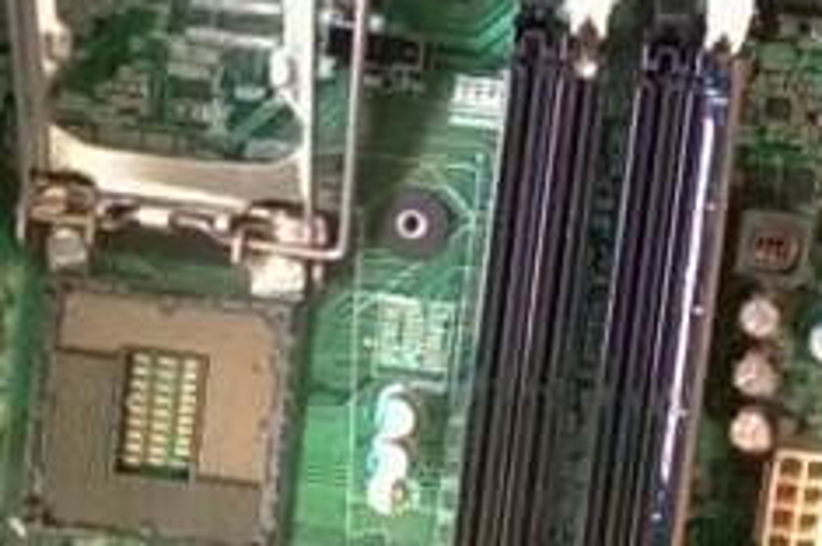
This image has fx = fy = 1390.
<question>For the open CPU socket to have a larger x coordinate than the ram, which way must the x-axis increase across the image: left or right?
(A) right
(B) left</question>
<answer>(B)</answer>
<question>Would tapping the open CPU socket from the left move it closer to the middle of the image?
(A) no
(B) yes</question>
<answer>(B)</answer>
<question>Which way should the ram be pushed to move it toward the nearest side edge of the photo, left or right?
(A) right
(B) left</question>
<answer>(A)</answer>
